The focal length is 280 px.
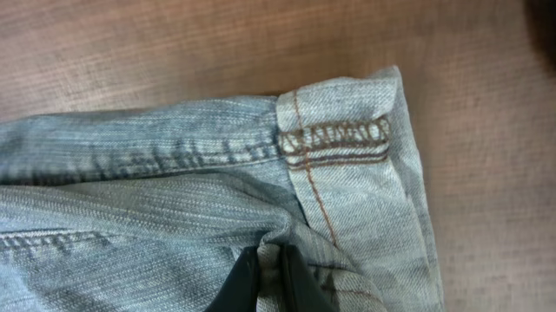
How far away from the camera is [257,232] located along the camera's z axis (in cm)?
9.9

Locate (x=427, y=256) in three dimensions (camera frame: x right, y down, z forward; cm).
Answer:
(5.1, 3.5, 9.5)

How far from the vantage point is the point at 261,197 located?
9.9 cm

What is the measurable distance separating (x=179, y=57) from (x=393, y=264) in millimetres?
103

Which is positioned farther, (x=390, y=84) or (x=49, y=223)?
(x=49, y=223)

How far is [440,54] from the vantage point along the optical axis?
0.089 m

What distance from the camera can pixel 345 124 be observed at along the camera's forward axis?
0.293ft

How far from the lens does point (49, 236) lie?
0.108 m

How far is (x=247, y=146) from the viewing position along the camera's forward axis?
0.316 ft

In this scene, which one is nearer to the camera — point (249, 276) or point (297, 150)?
point (249, 276)

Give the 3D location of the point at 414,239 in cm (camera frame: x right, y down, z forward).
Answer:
(4.7, 2.8, 9.4)

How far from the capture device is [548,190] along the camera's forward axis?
0.300 feet

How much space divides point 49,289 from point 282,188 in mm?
105

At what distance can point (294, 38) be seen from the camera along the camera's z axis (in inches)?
3.69

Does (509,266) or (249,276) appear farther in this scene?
(509,266)

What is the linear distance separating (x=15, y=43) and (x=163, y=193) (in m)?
0.081

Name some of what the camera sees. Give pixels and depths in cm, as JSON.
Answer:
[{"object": "cuffed hem", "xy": [343, 139], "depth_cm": 8.9}]
